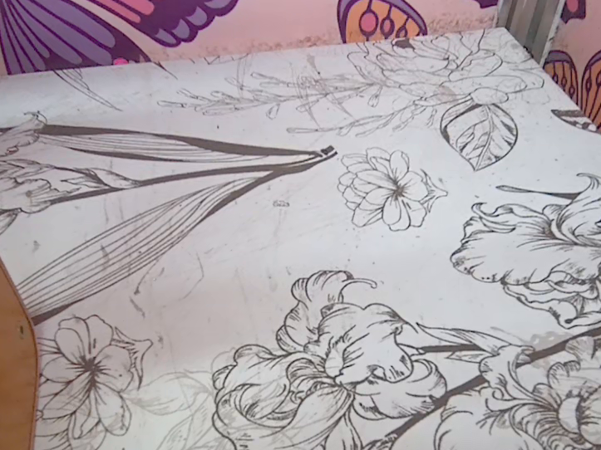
* **the spot at 20,396 or the spot at 81,126 farther away:** The spot at 81,126.
* **which farther the spot at 142,188 vs the spot at 474,37:** The spot at 474,37.
* **the spot at 302,59 distance from viewpoint:** 407 mm.
* **the spot at 105,136 camera range:** 341 mm.
